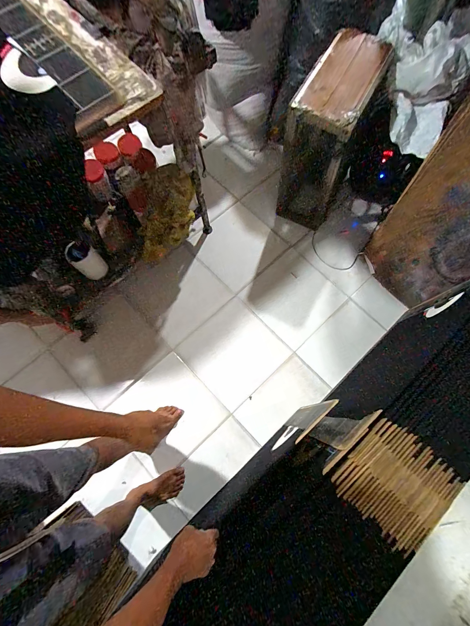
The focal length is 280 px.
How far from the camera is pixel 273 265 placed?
1470 millimetres

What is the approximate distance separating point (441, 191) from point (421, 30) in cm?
73.8

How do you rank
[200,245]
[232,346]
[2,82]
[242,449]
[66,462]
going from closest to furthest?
[66,462] → [2,82] → [242,449] → [232,346] → [200,245]

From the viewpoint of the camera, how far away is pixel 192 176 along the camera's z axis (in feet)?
3.817

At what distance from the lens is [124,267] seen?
4.393ft

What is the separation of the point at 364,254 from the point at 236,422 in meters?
1.028

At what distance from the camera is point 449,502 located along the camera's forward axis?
54.4cm

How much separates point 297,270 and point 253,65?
38.33 inches

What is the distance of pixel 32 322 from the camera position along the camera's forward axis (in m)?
1.326

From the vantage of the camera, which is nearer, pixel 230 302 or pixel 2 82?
pixel 2 82

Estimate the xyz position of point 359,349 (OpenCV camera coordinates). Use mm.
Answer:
(601, 184, 1263)

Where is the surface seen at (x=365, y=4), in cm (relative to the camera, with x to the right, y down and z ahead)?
(54.6, -125.0, 120.3)

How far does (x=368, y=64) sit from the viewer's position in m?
1.104

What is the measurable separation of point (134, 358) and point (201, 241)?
684mm

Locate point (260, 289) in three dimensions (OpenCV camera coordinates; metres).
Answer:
(0.141, -0.107, 1.431)

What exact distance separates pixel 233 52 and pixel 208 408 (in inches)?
63.87

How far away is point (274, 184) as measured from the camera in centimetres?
148.3

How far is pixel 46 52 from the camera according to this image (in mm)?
868

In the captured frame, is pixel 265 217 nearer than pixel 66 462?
No

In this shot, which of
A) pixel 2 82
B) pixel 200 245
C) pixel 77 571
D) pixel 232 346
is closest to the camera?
pixel 77 571

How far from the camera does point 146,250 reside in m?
1.323

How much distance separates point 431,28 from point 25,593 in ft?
6.754
